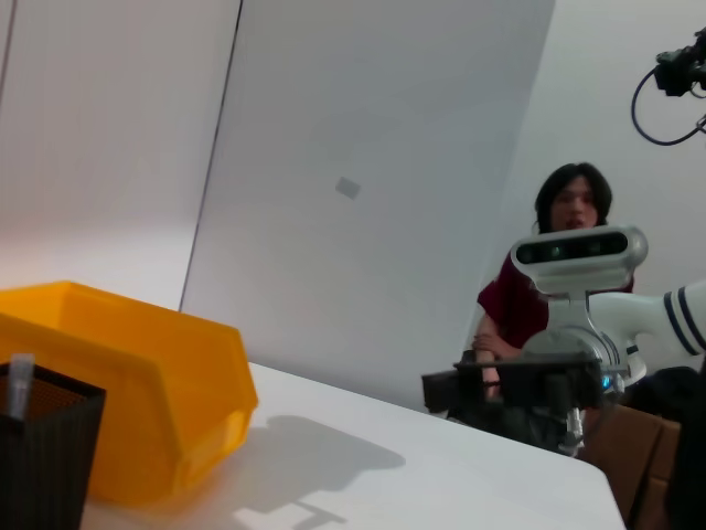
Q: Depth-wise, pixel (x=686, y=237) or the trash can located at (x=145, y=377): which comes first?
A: The trash can located at (x=145, y=377) is closer to the camera.
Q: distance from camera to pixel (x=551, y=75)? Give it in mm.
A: Somewhere near 2227 mm.
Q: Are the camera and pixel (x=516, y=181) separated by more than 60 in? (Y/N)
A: Y
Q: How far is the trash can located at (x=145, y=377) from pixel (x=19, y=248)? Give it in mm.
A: 214 mm
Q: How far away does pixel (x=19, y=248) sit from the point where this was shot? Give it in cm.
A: It's about 60.0 cm away.
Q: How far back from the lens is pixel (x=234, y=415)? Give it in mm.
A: 561 mm from the camera.
